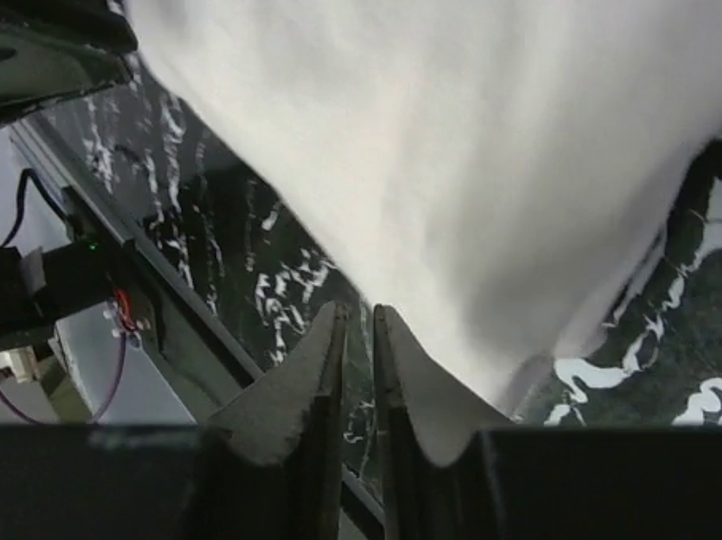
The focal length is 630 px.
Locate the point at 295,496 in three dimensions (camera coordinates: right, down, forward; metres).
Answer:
(-0.007, 0.022, 0.063)

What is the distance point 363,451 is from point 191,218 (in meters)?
0.188

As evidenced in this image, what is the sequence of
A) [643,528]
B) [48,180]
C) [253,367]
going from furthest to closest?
1. [48,180]
2. [253,367]
3. [643,528]

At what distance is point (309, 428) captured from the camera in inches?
3.12

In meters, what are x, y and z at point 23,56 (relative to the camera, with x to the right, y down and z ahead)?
(-0.108, -0.069, 0.195)

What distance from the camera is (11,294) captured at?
51.2 centimetres

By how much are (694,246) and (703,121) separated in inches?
1.34

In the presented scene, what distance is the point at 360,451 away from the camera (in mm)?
352

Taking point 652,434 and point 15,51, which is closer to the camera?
point 652,434

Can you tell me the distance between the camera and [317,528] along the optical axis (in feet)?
0.284

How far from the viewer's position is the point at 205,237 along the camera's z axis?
15.99 inches

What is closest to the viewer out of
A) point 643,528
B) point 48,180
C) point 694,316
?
point 643,528

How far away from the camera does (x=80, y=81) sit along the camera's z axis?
207mm

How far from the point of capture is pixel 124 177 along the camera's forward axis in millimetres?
488

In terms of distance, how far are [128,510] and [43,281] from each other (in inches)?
22.25

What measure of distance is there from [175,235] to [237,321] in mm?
85

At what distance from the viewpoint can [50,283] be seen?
0.538 m

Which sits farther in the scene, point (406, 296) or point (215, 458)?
point (406, 296)

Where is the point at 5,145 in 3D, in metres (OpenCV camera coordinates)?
(-0.453, -0.159, 0.783)

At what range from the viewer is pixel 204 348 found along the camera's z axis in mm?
485

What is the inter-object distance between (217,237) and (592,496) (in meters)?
0.376

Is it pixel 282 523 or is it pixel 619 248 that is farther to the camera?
pixel 619 248

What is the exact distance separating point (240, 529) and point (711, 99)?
0.461 feet
